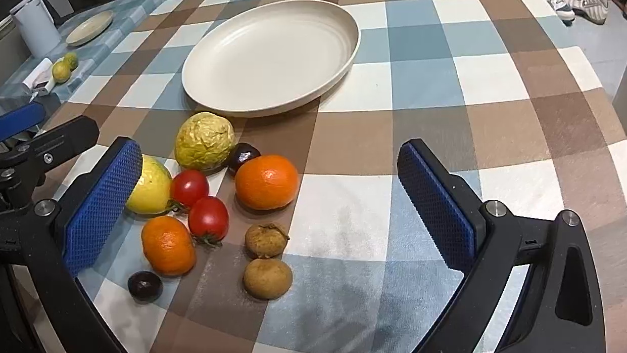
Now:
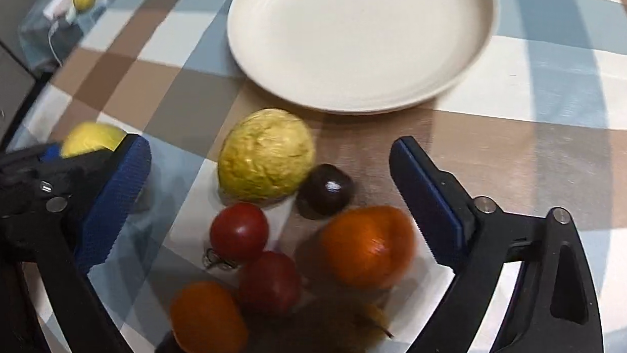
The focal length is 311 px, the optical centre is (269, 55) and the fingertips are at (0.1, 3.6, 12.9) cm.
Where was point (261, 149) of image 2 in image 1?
[198, 127]
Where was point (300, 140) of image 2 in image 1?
[224, 124]
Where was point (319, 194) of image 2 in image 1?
[237, 158]
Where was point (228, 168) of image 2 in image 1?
[180, 143]
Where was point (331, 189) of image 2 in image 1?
[245, 156]
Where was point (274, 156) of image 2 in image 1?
[206, 131]
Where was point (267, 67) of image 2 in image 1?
[208, 98]
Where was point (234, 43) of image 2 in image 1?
[187, 85]
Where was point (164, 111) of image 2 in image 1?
[138, 136]
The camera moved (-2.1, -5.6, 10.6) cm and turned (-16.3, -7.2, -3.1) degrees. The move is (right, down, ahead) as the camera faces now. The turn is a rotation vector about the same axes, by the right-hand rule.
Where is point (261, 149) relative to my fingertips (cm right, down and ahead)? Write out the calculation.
In image 1: (198, 127)
Lens distortion: small
Corrected for the turn = (198, 127) rotated by (16.3, 7.2, 3.1) degrees = (238, 34)
Disparity in y = 34 - 149 = -115 px
Pixels from centre = 34 - 55 = -21 px
Depth = (focal length * move down - pixels from centre * move ahead) / disparity = (311 * (-5.6) - (-21) * 10.6) / (-115) = (-1741.6 - (-222.6)) / (-115) = -1519 / (-115) = 13.2 cm
Right of the camera = (x - centre x) * depth / focal length = (261 - 269) * 13.2 / 311 = -0.3 cm
Down from the camera = (y - centre y) * depth / focal length = (149 - 55) * 13.2 / 311 = 4.0 cm
Offset = (right, down, depth) - fingertips = (-0.3, 4.0, 13.2) - (0.1, 3.6, 12.9) = (-0.4, 0.4, 0.3) cm
If I closed now, would that point be between the fingertips? yes
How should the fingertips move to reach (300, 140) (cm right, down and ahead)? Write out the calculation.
In image 1: (224, 124)
Lens distortion: small
Corrected for the turn = (224, 124) rotated by (16.3, 7.2, 3.1) degrees = (263, 33)
Disparity in y = 33 - 140 = -107 px
Pixels from centre = 33 - 55 = -22 px
Depth = (focal length * move down - pixels from centre * move ahead) / disparity = (311 * (-5.6) - (-22) * 10.6) / (-107) = (-1741.6 - (-233.2)) / (-107) = -1508.4 / (-107) = 14.1 cm
Right of the camera ≈ 1.5 cm
Down from the camera ≈ 4.0 cm
Offset = (right, down, depth) - fingertips = (1.5, 4.0, 14.1) - (0.1, 3.6, 12.9) = (1.4, 0.4, 1.2) cm
If I closed now, would that point be between the fingertips? maybe
